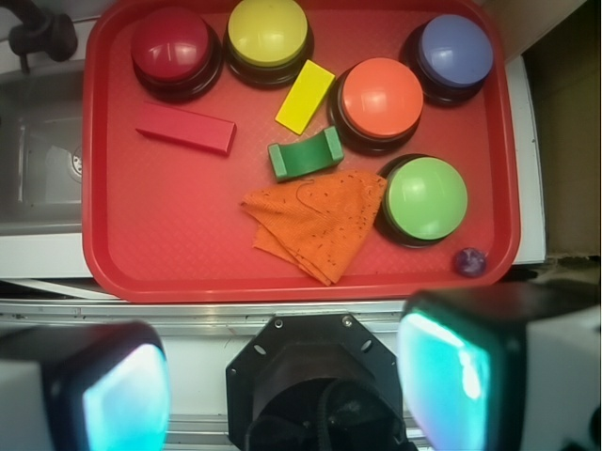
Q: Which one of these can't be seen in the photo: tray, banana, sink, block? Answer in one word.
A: Banana
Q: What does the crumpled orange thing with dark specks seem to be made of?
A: Thin fabric
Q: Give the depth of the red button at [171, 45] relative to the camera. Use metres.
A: 0.26m
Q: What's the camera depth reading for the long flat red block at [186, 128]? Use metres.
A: 0.28m
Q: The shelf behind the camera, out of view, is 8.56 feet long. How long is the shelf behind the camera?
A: 8.56 feet
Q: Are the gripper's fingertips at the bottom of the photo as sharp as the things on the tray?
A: No, the fingertips look blurry while the things on the tray are clearer.
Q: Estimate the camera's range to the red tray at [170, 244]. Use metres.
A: 0.29m
